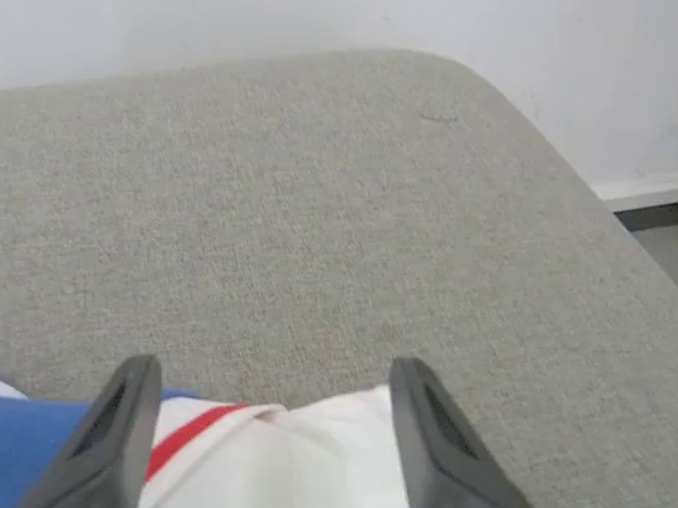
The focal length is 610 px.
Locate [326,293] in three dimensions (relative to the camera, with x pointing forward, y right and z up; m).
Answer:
(0.240, -0.005, -0.015)

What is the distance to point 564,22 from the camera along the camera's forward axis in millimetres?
588

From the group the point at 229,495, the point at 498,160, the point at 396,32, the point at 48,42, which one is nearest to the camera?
the point at 229,495

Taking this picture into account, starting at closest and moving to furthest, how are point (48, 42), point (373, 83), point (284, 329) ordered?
point (284, 329) → point (373, 83) → point (48, 42)

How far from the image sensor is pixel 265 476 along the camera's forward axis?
0.141m

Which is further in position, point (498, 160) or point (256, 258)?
point (498, 160)

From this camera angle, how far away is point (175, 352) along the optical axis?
0.209 m

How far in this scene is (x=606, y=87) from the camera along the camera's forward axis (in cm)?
65.2

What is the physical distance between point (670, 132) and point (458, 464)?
2.423 ft

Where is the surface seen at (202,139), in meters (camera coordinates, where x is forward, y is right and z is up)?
(0.313, -0.069, 0.058)

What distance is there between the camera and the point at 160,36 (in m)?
0.495

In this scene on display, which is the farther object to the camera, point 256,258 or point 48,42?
point 48,42

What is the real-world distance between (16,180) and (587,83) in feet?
1.801

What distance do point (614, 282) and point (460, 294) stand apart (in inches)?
2.82

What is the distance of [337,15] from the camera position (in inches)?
20.69

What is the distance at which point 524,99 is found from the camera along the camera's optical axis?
631 mm

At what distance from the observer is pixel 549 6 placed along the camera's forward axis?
57.4 cm

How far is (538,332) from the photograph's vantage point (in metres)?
0.239

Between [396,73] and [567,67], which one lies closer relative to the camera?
[396,73]

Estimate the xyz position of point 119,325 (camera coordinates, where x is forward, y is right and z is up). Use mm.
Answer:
(214, -80, -25)

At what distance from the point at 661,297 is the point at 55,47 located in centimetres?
44.9

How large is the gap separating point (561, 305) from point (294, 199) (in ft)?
0.401

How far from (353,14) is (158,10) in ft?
0.515
